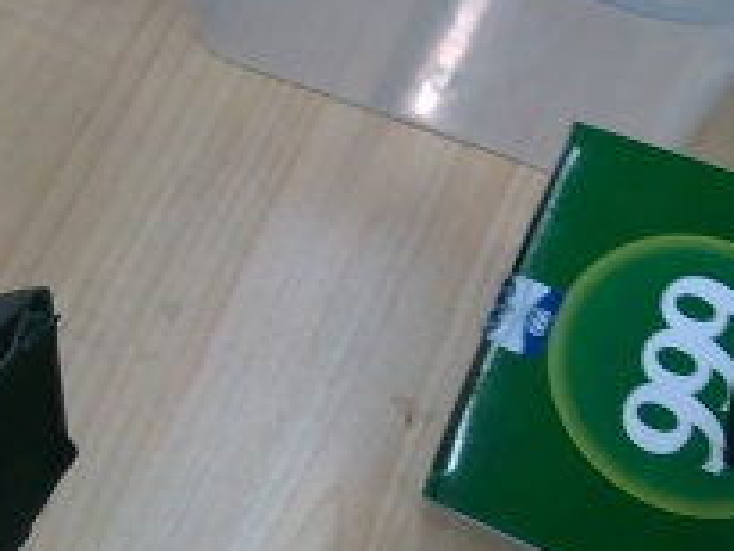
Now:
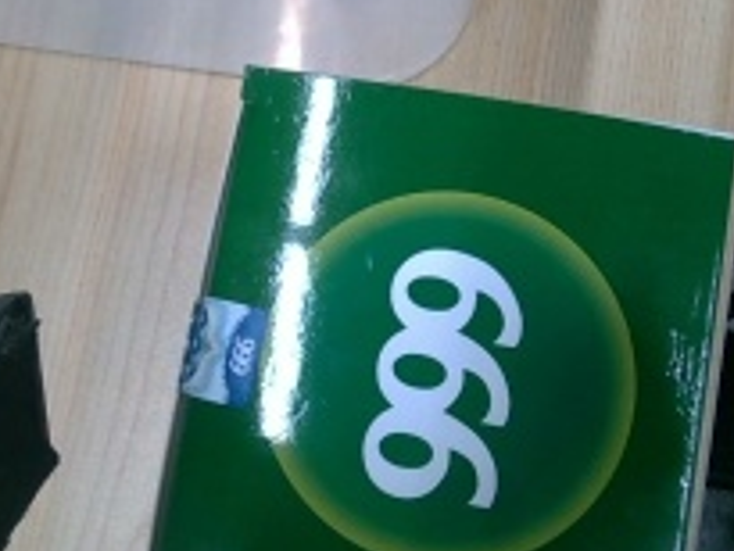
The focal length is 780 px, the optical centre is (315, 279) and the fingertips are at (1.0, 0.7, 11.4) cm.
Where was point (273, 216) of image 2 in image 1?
[579, 228]
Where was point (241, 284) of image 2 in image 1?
[547, 271]
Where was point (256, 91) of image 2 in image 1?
[580, 141]
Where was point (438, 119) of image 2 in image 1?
[715, 187]
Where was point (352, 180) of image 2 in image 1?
[643, 215]
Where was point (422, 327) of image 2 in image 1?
[683, 330]
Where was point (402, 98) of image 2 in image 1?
[691, 168]
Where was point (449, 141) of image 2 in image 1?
[721, 204]
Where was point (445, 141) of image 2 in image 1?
[719, 203]
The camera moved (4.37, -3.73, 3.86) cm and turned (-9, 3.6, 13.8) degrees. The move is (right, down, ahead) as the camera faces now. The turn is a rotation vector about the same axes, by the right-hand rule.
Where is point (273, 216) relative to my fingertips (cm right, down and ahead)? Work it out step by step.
Same point in image 1: (579, 228)
Lens distortion: small
Corrected for the turn = (579, 228) rotated by (9, -3.6, -13.8) degrees = (498, 49)
Shift in x = 498 - 273 = 225 px
Pixels from centre = 498 - 315 = 183 px
Depth = (focal length * move right - pixels from centre * move ahead) / shift = (780 * 4.37 - 183 * 3.86) / 225 = (3408.6 - 706.38) / 225 = 2702.22 / 225 = 12.0 cm
Right of the camera = (x - centre x) * depth / focal length = (273 - 315) * 12.0 / 780 = -0.6 cm
Down from the camera = (y - centre y) * depth / focal length = (216 - 279) * 12.0 / 780 = -1.0 cm
From the fingertips = (right, down, depth) - fingertips = (-0.6, -1.0, 12.0) - (1.0, 0.7, 11.4) = (-1.6, -1.7, 0.6) cm
Between the fingers? maybe
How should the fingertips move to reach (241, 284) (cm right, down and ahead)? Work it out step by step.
Same point in image 1: (547, 271)
Lens distortion: small
Corrected for the turn = (547, 271) rotated by (9, -3.6, -13.8) degrees = (476, 100)
Shift in x = 476 - 241 = 235 px
Pixels from centre = 476 - 315 = 161 px
Depth = (focal length * move right - pixels from centre * move ahead) / shift = (780 * 4.37 - 161 * 3.86) / 235 = (3408.6 - 621.46) / 235 = 2787.14 / 235 = 11.9 cm
Right of the camera = (x - centre x) * depth / focal length = (241 - 315) * 11.9 / 780 = -1.1 cm
Down from the camera = (y - centre y) * depth / focal length = (284 - 279) * 11.9 / 780 = 0.1 cm
From the fingertips = (right, down, depth) - fingertips = (-1.1, 0.1, 11.9) - (1.0, 0.7, 11.4) = (-2.1, -0.6, 0.5) cm
Between the fingers? maybe
